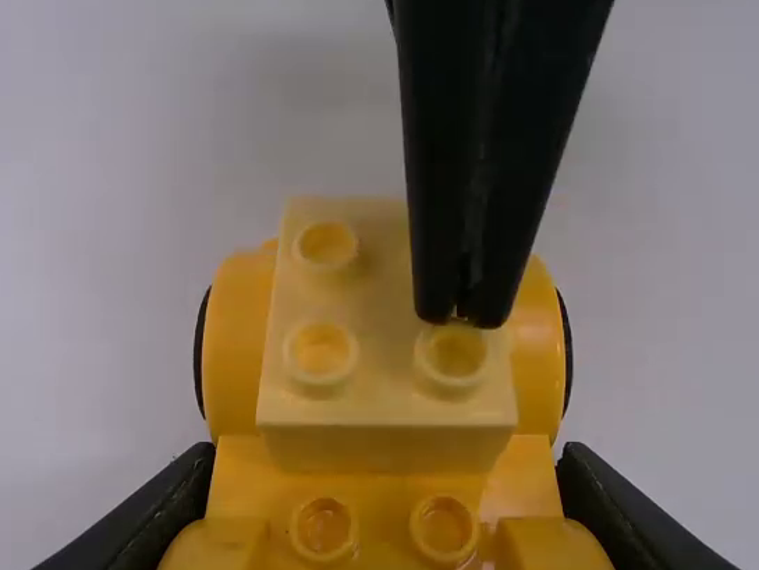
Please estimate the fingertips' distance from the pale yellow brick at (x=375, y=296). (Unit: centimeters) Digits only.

3.9

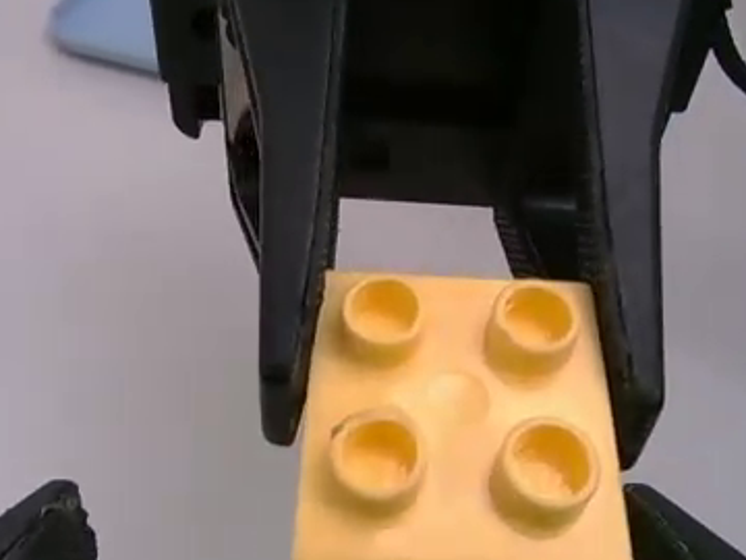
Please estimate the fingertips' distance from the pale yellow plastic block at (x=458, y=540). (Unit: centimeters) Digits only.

2.5

